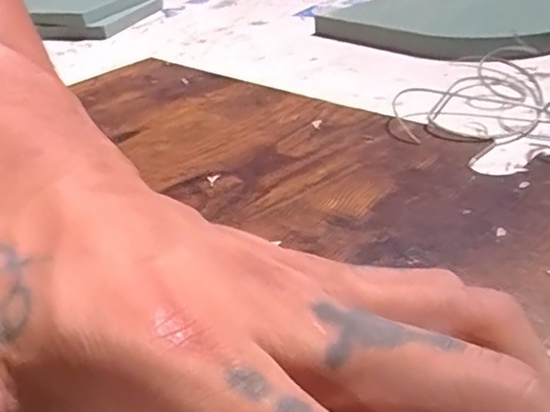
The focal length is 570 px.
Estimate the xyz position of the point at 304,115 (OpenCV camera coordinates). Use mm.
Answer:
(16, -51, 328)

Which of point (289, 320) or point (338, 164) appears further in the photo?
point (338, 164)

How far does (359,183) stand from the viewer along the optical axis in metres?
0.259

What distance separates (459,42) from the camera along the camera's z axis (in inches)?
15.29

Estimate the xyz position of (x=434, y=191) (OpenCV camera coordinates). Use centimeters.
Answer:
(6.7, -0.6, 25.1)

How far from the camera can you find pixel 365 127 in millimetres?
313

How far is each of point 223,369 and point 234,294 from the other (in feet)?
0.063

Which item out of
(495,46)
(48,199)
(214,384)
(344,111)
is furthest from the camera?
(495,46)

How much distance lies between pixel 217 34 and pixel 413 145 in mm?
272

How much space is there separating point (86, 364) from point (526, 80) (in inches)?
13.06

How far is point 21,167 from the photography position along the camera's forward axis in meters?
0.148

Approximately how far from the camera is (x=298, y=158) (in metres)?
0.286

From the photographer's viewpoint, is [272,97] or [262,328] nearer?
[262,328]

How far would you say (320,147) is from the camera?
29.4cm

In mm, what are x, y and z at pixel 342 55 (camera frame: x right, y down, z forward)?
(48, -110, 432)

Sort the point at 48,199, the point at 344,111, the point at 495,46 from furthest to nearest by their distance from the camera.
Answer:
the point at 495,46 → the point at 344,111 → the point at 48,199

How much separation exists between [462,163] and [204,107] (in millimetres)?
158

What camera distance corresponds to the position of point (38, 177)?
145mm

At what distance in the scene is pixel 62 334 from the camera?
0.099 metres

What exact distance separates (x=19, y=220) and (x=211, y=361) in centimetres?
6.6

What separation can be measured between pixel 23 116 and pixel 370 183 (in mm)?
151

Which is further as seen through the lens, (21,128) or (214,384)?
(21,128)

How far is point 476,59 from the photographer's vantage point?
0.376 meters
